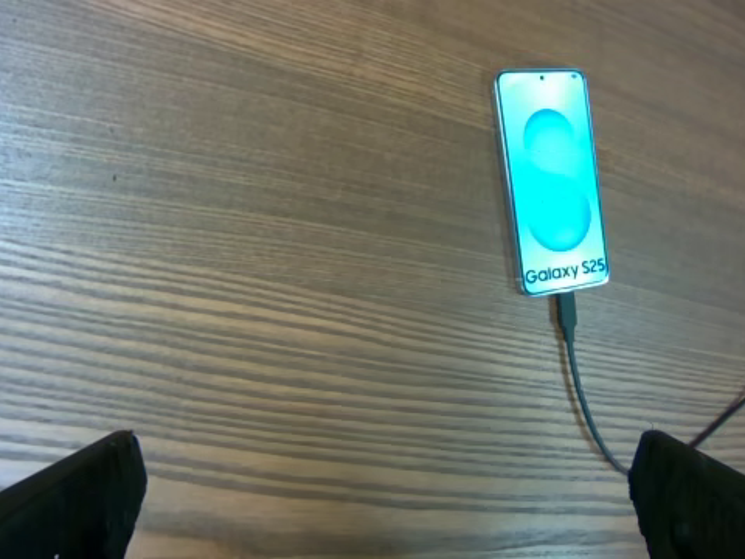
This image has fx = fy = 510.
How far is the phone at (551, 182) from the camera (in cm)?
33.3
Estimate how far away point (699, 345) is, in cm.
38.5
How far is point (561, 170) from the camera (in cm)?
33.2
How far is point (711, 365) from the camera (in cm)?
38.9
